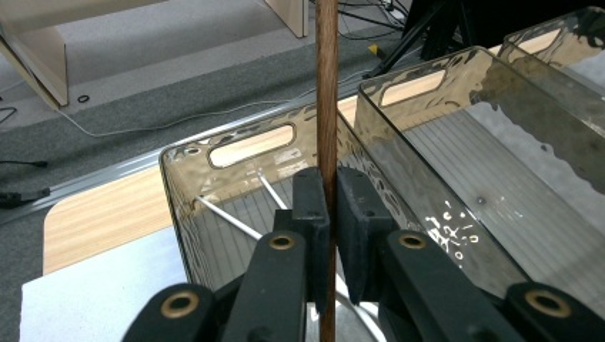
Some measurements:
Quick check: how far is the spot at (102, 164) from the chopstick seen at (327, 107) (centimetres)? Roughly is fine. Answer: 135 centimetres
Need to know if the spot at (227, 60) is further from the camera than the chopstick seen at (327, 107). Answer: Yes
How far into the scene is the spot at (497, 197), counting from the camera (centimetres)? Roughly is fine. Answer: 30 centimetres
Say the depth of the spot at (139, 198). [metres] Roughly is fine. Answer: 0.33 metres
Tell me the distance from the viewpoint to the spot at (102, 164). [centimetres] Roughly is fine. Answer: 119 centimetres
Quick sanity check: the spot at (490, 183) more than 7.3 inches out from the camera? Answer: Yes
